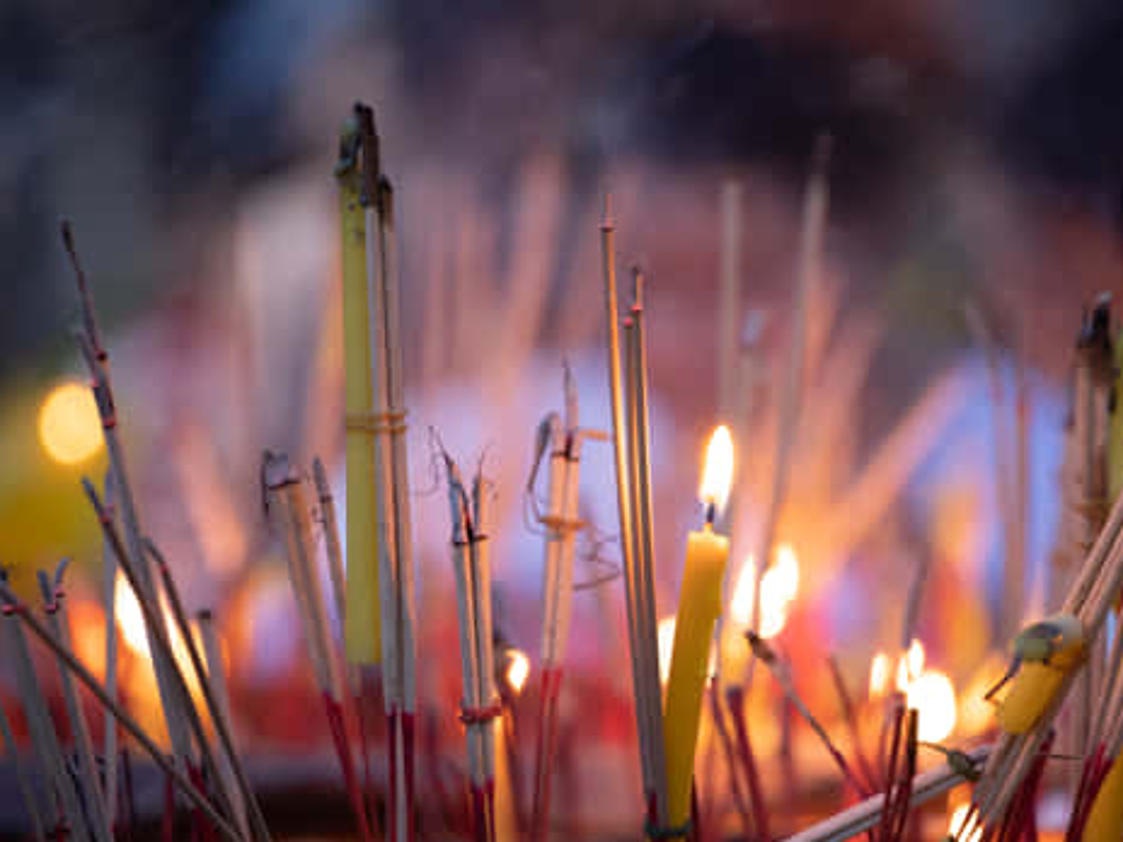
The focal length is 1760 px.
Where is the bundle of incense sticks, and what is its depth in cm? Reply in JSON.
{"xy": [381, 482], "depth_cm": 54.5}
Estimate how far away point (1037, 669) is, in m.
0.51
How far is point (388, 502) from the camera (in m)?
0.55
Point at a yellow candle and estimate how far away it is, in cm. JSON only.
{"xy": [356, 412], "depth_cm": 54.4}
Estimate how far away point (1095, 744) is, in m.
0.58
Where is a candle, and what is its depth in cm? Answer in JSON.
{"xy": [693, 659], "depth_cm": 54.0}
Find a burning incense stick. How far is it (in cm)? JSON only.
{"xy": [635, 545], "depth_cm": 53.6}
